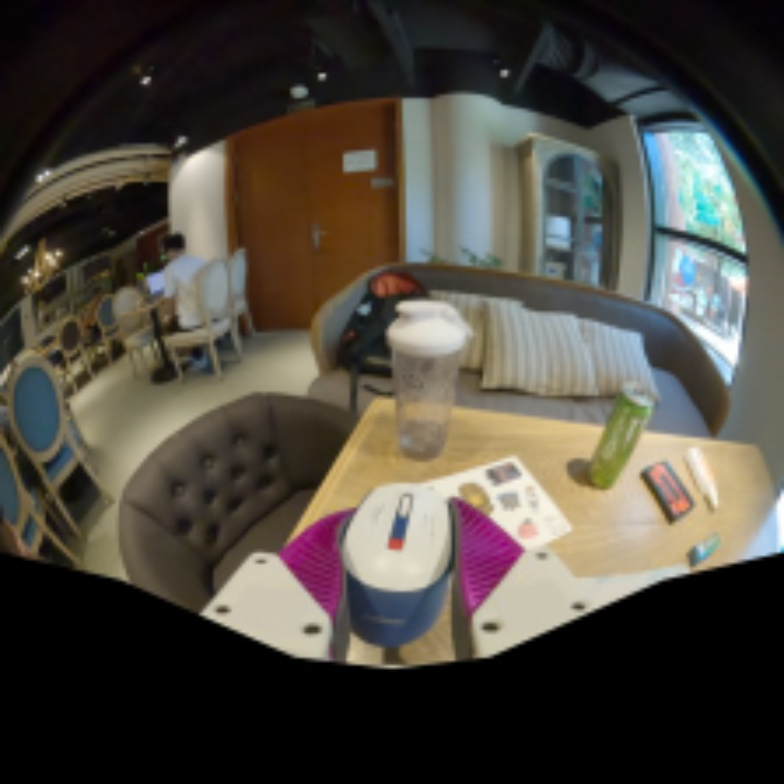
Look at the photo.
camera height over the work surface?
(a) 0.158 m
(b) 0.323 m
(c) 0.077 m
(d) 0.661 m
b
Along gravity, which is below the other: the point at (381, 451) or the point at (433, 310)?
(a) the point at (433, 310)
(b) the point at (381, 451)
b
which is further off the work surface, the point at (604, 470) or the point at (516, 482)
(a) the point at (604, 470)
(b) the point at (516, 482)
a
